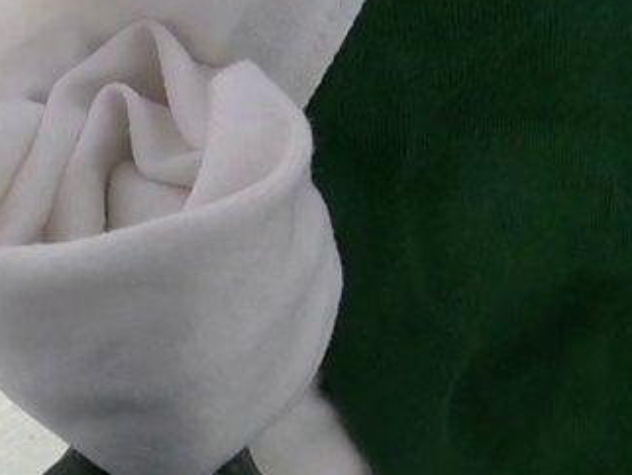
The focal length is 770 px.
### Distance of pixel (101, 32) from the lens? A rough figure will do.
Pixel (101, 32) sits 11 cm from the camera.

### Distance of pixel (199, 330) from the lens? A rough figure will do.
Pixel (199, 330) sits 11 cm from the camera.

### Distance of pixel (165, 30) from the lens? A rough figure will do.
Pixel (165, 30) sits 12 cm from the camera.

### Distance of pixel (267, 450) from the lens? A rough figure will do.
Pixel (267, 450) sits 18 cm from the camera.

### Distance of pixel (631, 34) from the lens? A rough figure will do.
Pixel (631, 34) sits 15 cm from the camera.

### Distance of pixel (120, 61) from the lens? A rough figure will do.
Pixel (120, 61) sits 12 cm from the camera.

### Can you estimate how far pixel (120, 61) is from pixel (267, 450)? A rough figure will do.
In the real scene, pixel (267, 450) and pixel (120, 61) are separated by 10 cm, point to point.

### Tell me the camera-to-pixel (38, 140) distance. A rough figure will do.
Pixel (38, 140) appears at a camera distance of 11 cm.

